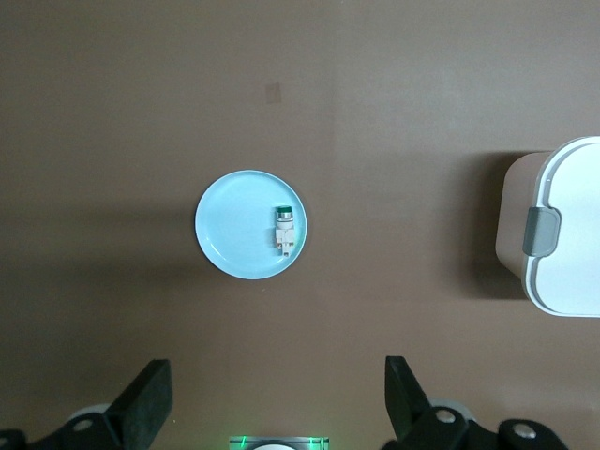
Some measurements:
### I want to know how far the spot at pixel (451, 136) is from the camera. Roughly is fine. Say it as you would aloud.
fifty-eight centimetres

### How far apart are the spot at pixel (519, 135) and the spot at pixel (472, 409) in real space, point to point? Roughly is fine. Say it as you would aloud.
fifty-one centimetres

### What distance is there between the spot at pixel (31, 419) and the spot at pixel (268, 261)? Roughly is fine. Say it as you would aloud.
fifty-seven centimetres

